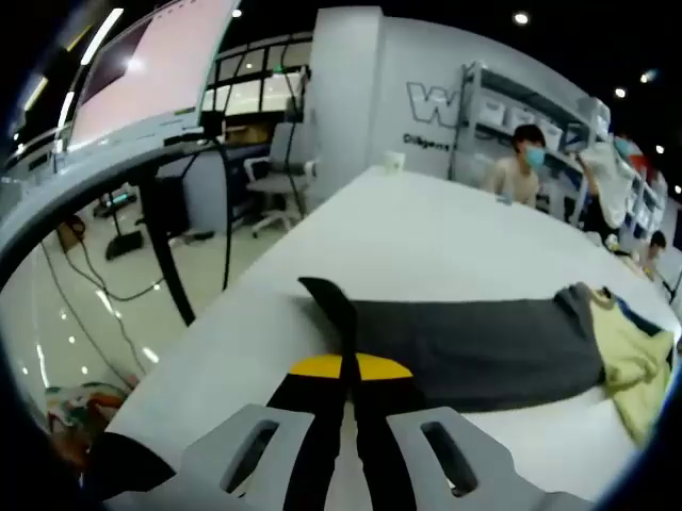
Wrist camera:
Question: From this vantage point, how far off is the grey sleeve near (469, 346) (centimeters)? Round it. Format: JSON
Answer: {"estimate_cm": 15}

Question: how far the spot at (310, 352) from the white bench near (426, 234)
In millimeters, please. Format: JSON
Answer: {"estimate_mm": 263}

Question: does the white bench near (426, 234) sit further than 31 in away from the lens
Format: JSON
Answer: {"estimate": false}

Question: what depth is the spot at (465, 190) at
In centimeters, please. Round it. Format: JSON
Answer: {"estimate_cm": 77}

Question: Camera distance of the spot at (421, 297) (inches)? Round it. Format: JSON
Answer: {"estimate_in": 8}

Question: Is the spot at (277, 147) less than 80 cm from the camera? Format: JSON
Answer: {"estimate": false}

